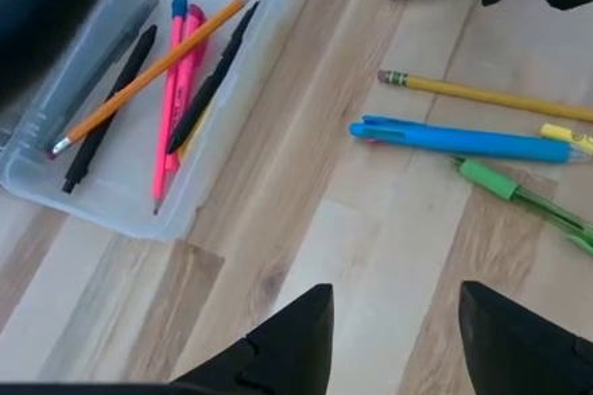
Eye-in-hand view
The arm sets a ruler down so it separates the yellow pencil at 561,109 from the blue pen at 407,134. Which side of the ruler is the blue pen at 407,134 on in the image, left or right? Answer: left
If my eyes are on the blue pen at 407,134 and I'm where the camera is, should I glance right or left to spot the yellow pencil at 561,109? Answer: right
